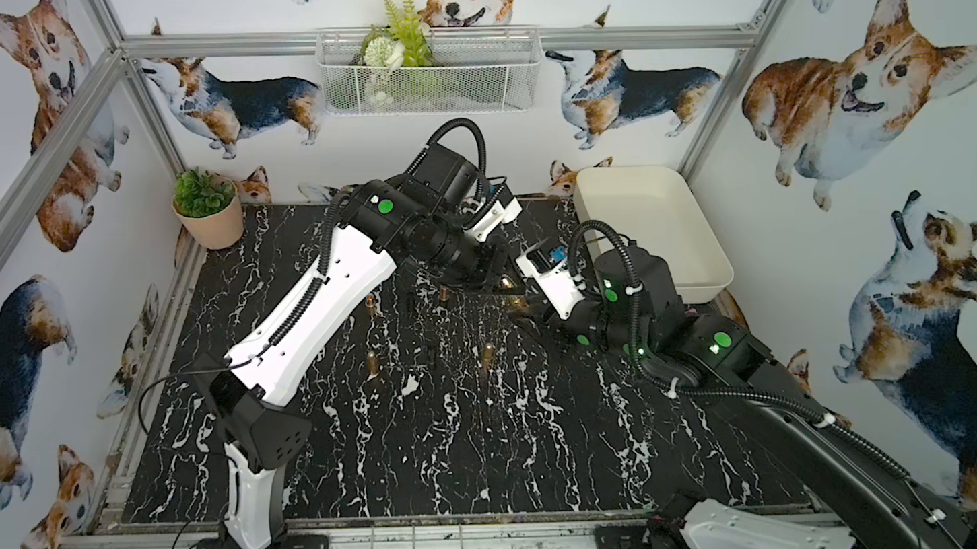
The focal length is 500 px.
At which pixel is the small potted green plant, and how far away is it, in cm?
(209, 205), 105.2 cm
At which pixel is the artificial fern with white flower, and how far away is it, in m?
(401, 41), 0.831 m
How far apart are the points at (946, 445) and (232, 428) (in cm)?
88.3
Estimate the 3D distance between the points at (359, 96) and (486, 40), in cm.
25.8
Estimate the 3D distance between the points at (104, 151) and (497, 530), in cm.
92.6
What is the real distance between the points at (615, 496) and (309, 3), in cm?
99.3
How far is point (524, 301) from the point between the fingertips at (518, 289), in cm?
1.9
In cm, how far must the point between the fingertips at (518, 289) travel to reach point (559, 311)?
8.8
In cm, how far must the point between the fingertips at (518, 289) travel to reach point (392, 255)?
24.2
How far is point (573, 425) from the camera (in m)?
0.888
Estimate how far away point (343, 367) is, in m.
0.965
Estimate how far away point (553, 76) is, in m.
1.004
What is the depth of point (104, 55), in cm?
90.9
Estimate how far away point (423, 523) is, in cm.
80.7
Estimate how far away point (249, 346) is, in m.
0.473
